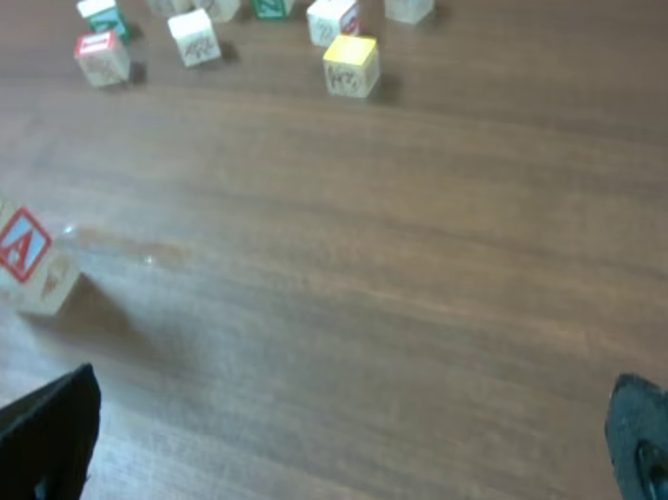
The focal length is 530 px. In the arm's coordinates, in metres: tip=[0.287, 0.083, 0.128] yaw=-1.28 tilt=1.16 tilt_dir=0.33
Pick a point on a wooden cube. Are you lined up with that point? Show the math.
Wooden cube: pixel (350, 62)
Going straight down, the gripper lands: below the image
Offset right in the image: about -0.015 m
Offset up in the image: about 0.275 m
Image right, in the arm's axes = (cos(yaw), sin(yaw)) = (cos(-1.28), sin(-1.28)) = (0.287, -0.958)
Image up, in the arm's axes = (-sin(yaw), cos(yaw)) = (0.958, 0.287)
Move = offset right * image right + offset up * image up = -0.015 * (0.287, -0.958) + 0.275 * (0.958, 0.287) = (0.259, 0.093) m
Goal = tip + move = (0.287, 0.083) + (0.259, 0.093) = (0.546, 0.176) m
Distance to move = sqrt(0.259^2 + 0.093^2) = 0.275 m
Lined up (within 0.02 m)? 0.275 >= 0.02, so no
